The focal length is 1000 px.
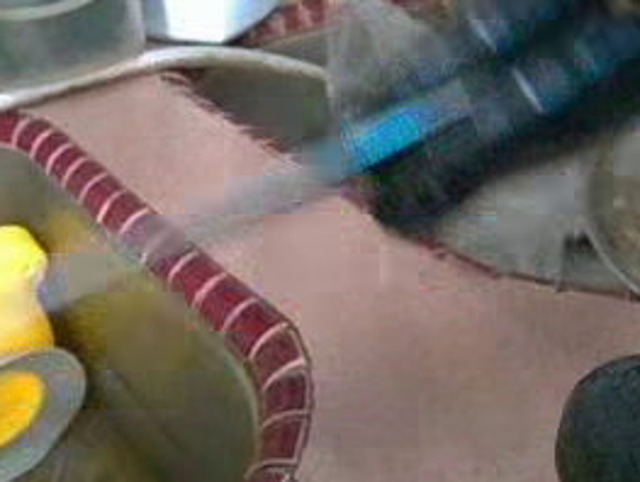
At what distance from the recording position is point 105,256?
0.389 metres

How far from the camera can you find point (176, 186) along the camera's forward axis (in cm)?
39.2

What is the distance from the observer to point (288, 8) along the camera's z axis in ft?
1.886

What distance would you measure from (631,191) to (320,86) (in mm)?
213

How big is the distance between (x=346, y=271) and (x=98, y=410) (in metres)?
0.187

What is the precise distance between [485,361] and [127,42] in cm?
27.2

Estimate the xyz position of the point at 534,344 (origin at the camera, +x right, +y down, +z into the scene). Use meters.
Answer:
(0.062, 0.031, 0.296)

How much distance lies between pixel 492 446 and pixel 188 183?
0.182m

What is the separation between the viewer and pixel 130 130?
440 millimetres

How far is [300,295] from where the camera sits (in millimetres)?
321

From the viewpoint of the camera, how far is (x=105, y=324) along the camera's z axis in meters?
0.419

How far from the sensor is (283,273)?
1.093ft

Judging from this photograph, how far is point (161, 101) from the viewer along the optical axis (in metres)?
0.465

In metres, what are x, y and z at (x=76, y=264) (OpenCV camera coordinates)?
(-0.106, 0.010, 0.423)

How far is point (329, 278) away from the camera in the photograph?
1.081 ft

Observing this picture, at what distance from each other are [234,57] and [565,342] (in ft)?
0.913

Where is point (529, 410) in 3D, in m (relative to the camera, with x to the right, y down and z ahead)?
(0.056, 0.046, 0.271)
